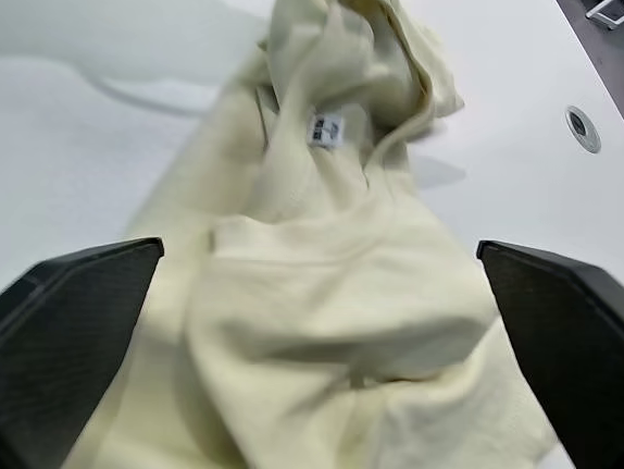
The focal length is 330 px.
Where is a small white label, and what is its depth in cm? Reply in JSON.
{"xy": [325, 134], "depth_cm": 16.9}
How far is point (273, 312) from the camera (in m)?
0.115
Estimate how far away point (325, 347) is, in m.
0.121
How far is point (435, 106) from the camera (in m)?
0.206
